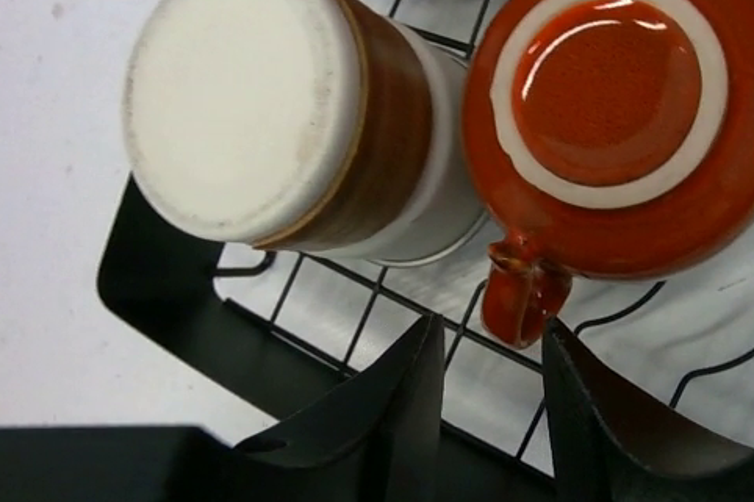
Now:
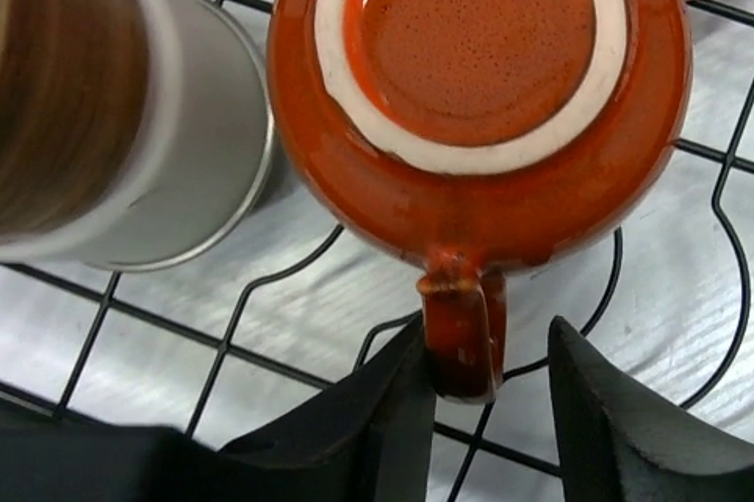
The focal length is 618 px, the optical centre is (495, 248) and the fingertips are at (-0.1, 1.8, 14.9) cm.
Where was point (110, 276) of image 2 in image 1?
[380, 269]
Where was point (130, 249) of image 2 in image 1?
[400, 251]
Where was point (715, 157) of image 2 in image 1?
out of view
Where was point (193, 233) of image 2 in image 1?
[443, 240]
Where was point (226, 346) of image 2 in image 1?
[462, 329]
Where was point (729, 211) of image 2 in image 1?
out of view
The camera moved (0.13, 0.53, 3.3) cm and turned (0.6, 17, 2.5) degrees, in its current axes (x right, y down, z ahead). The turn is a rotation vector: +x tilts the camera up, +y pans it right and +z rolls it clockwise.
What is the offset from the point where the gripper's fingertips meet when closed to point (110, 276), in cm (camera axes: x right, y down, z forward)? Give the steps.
Match in image 1: (380, 269)
Lens distortion: small
Without the rotation = (380, 269) rotated by (-0.6, -17, -2.5) degrees = (174, 288)
Disparity in x = 174 - 110 = 64 px
Pixels from centre = 174 - 495 = -321 px
Depth = (focal length * move right - pixels from centre * move ahead) / disparity = (618 * 0.13 - (-321) * 3.3) / 64 = (80.34 - (-1059.3)) / 64 = 1139.64 / 64 = 17.8 cm
Right of the camera: about -11.3 cm
Down from the camera: about 0.8 cm
From the fingertips = (right, down, depth) - fingertips = (-11.3, 0.8, 17.8) - (-0.1, 1.8, 14.9) = (-11.2, -1.0, 2.9) cm
Would closing now pinch that exact spot? no
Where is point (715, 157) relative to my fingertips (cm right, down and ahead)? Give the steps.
Match in image 1: out of view, so can't triangulate
Depth: about 15.7 cm
Right of the camera = (x - centre x) * depth / focal length = (715 - 495) * 15.7 / 618 = 5.6 cm
Down from the camera = (y - centre y) * depth / focal length = (157 - 248) * 15.7 / 618 = -2.3 cm
From the fingertips = (right, down, depth) - fingertips = (5.6, -2.3, 15.7) - (-0.1, 1.8, 14.9) = (5.7, -4.1, 0.8) cm
Would closing now pinch that exact spot? no
